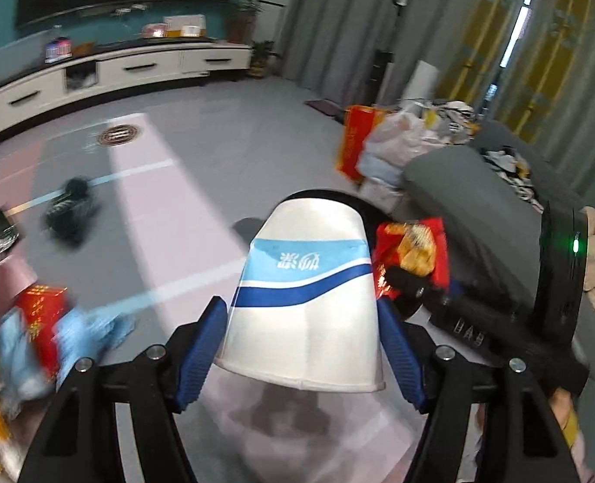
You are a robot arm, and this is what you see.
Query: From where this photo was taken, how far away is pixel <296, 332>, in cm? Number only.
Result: 10.8
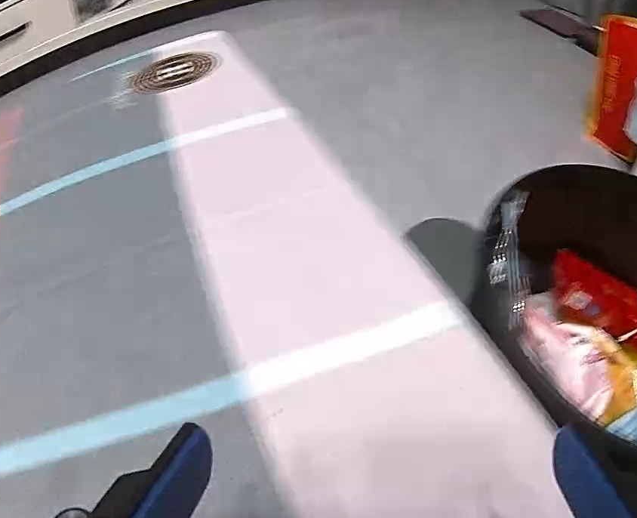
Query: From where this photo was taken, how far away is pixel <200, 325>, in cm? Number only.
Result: 23.1
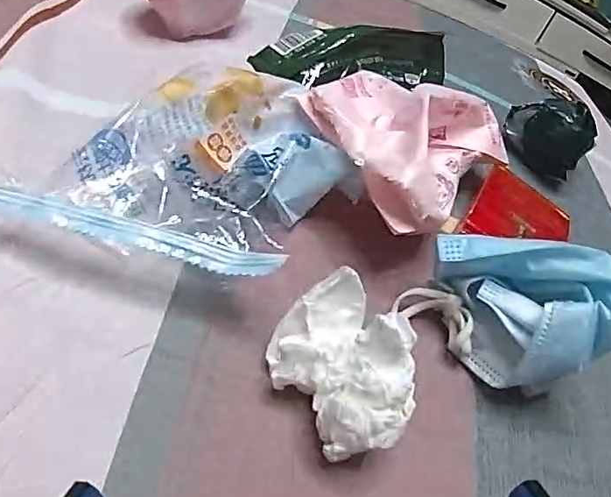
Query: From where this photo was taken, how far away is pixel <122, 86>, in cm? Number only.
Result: 27.3
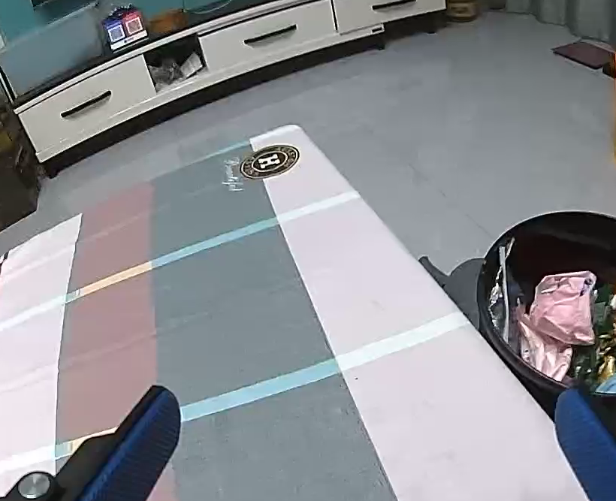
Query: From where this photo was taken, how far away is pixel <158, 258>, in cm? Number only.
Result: 52.0
